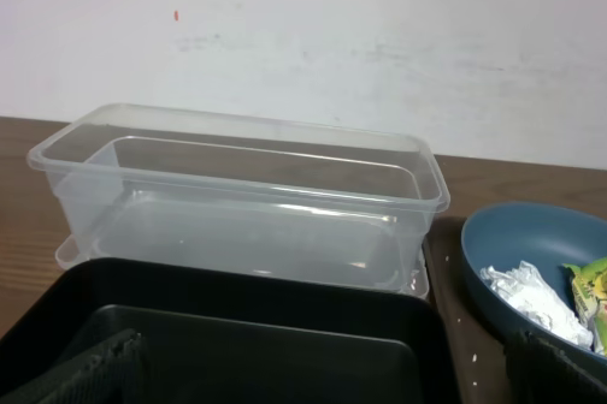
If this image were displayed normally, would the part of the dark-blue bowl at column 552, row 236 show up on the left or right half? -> Right.
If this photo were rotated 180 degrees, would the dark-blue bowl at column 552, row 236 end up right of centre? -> No.
